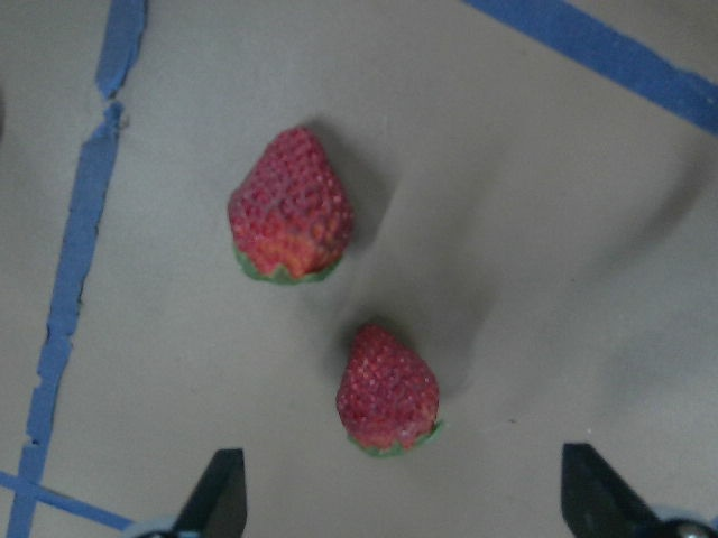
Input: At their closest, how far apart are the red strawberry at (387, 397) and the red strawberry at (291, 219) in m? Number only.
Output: 0.029
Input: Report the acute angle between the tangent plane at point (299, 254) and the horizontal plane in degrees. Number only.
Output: 14
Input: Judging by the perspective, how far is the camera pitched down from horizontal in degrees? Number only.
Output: 62
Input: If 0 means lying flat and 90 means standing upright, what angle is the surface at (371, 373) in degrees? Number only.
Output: 52
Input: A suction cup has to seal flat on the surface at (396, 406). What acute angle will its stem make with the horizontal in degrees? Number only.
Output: 51
